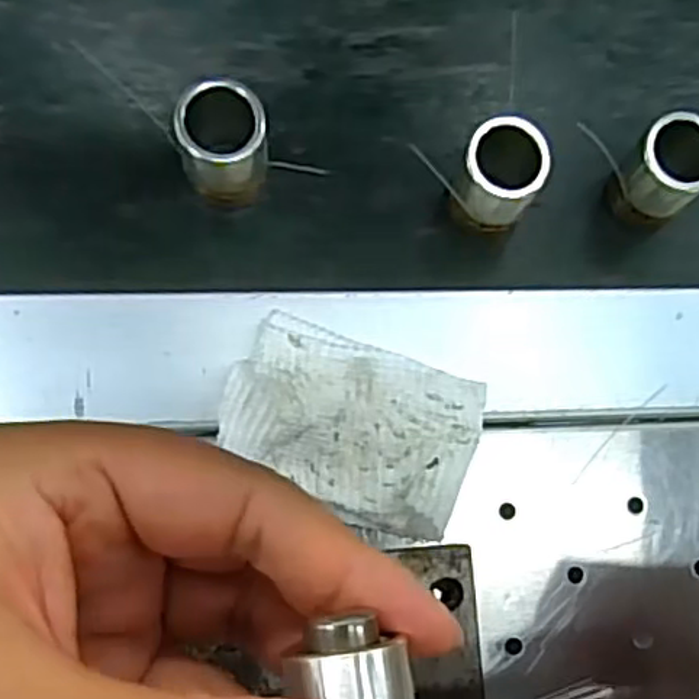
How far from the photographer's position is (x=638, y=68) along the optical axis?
290mm

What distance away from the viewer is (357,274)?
0.265 meters

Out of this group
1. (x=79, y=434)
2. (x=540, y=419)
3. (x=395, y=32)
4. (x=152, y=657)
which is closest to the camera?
(x=79, y=434)

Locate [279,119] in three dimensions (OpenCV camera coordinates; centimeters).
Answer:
(-2.0, -6.6, 27.8)

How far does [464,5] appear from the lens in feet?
0.946

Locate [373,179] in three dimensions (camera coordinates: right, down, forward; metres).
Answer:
(0.008, -0.048, 0.271)

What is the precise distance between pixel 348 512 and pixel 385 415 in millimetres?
29

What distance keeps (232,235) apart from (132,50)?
0.061m

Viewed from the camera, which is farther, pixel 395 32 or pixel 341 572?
pixel 395 32

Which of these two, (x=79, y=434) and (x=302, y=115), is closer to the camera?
(x=79, y=434)

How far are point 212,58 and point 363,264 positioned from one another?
76 mm

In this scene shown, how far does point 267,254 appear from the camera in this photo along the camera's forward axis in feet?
0.878

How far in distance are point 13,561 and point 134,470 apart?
2.5 centimetres

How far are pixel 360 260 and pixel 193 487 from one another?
0.126 m

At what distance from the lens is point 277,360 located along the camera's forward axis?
23.9 cm

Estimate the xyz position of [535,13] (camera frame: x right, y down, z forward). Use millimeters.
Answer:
(60, -102, 291)

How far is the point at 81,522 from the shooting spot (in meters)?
0.147

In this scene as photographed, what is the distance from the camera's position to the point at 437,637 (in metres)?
0.155

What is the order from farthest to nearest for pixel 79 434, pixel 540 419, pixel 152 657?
pixel 540 419 > pixel 152 657 > pixel 79 434

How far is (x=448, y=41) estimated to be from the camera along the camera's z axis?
0.285 metres

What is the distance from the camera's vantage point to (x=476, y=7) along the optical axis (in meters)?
0.289

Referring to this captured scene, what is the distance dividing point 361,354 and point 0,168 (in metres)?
0.120
